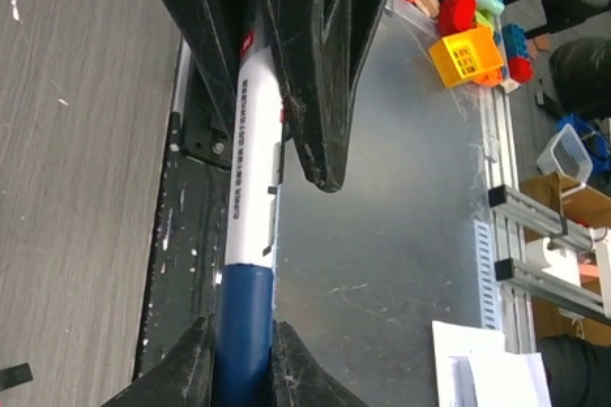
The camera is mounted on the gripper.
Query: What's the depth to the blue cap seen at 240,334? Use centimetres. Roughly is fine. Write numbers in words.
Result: eleven centimetres
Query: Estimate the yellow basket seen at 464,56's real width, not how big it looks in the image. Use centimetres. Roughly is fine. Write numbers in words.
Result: seven centimetres
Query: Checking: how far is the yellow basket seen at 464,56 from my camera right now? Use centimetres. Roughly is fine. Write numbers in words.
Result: eighty-three centimetres
